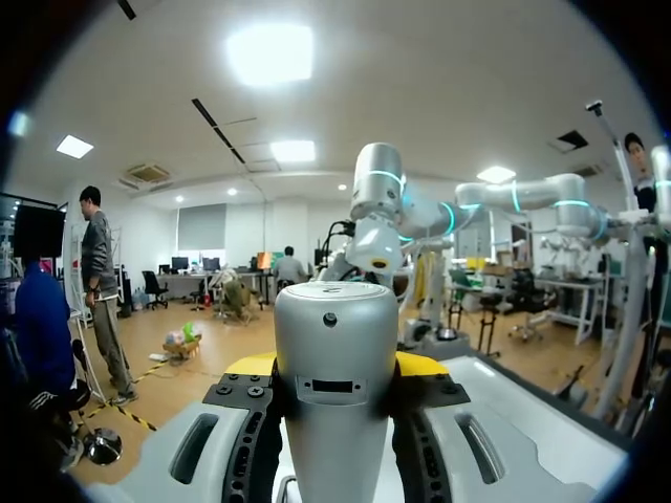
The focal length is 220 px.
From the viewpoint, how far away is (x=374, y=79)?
4.854 feet

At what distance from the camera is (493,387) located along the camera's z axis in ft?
1.211

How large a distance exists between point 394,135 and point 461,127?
903 millimetres

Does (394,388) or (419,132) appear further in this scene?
(419,132)

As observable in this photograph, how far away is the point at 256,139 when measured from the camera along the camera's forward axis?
2497 mm

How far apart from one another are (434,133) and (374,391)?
120.83 inches

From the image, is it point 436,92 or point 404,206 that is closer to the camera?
point 404,206

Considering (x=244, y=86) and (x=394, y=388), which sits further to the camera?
(x=244, y=86)

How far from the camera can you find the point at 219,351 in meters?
2.157

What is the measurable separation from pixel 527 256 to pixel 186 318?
7441 millimetres

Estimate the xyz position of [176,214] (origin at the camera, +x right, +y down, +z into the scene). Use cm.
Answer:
(-416.8, -114.5, 442.7)

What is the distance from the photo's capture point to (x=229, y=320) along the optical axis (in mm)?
3477

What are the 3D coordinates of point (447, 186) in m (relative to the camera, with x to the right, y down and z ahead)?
(2.167, -1.501, 3.999)

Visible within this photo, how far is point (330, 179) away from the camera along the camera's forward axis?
13.132 feet

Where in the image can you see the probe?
(336,347)

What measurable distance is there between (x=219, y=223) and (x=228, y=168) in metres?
1.766

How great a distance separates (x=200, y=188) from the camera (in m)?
3.657

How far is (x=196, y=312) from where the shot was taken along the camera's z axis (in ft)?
12.028
